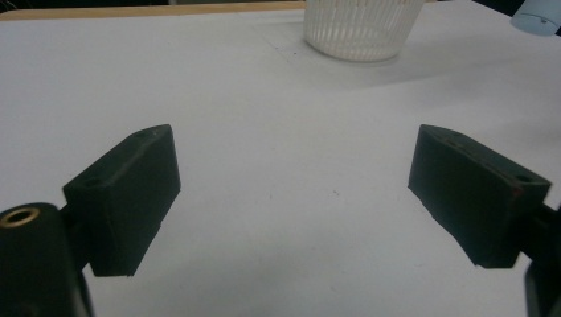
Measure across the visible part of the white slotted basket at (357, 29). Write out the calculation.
Physical span: about 11.9 cm
Edges: (304, 31), (409, 31)
Span in the image = 409 - 304 = 105 px
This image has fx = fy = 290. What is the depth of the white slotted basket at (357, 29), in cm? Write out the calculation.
Distance from the camera = focal length * physical span / span in the image = 290 * 11.9 / 105 = 32.9 cm
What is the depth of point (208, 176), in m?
0.184
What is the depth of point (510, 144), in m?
0.251
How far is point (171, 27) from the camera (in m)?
0.340
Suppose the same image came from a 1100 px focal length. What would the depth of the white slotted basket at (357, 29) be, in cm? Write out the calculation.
Distance from the camera = focal length * physical span / span in the image = 1100 * 11.9 / 105 = 124.7 cm
